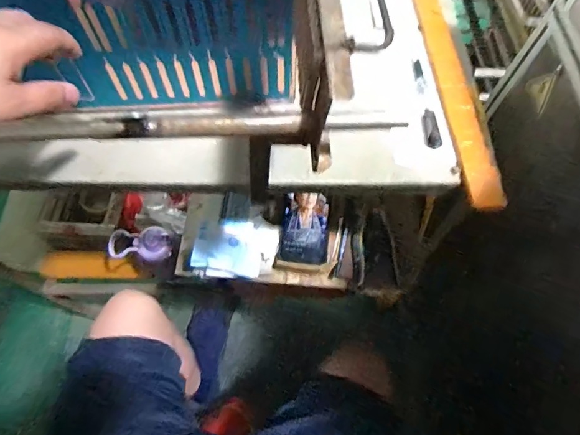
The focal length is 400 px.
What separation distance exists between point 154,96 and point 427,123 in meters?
0.320

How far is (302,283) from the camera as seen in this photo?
63.8 cm

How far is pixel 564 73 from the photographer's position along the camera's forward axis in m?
0.425

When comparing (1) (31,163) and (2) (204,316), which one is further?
(2) (204,316)

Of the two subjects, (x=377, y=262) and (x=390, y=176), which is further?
(x=377, y=262)

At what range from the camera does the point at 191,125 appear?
0.252 meters

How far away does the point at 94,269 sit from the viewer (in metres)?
0.851

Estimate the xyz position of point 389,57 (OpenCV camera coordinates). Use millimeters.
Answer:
(128, -206, 498)

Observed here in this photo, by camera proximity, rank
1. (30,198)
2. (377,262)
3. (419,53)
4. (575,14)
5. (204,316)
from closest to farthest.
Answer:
(575,14) < (419,53) < (377,262) < (30,198) < (204,316)

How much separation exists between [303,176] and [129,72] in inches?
8.74

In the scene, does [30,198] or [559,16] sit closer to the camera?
[559,16]

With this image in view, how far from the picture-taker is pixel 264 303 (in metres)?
1.066

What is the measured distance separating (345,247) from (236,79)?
1.026 ft

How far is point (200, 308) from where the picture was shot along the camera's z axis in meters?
1.074

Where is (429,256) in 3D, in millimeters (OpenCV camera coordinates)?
(204, 55, 591)

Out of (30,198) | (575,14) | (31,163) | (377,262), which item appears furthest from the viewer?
(30,198)

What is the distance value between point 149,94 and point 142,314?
0.399 m

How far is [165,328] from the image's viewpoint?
707 millimetres

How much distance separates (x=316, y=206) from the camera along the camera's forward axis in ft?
2.019

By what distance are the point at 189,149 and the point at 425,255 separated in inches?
14.67

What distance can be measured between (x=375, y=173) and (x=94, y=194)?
69.9cm

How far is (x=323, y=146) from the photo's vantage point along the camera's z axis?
296mm

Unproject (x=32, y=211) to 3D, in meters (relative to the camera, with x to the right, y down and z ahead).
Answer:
(-0.525, -0.013, 0.786)
